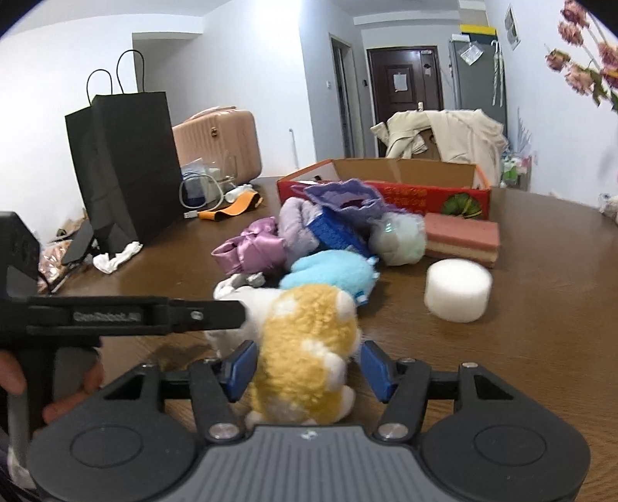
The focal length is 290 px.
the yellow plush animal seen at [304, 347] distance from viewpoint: 4.9 in
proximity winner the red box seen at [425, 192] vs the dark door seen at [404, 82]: The red box
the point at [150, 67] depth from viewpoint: 128.0 in
